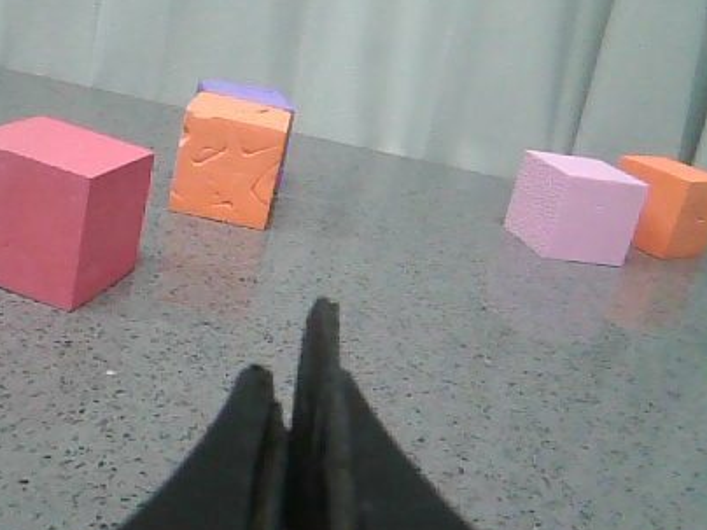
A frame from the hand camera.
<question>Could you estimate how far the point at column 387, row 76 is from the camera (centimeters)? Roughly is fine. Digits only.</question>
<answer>77</answer>
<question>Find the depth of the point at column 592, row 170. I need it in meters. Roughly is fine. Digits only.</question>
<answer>0.59</answer>
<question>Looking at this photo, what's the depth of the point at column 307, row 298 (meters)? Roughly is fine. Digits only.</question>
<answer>0.43</answer>
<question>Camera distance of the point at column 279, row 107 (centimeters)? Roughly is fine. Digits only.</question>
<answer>55</answer>
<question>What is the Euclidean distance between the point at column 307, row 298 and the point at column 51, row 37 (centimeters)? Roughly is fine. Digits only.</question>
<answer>46</answer>
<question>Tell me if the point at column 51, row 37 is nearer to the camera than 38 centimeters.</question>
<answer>no</answer>
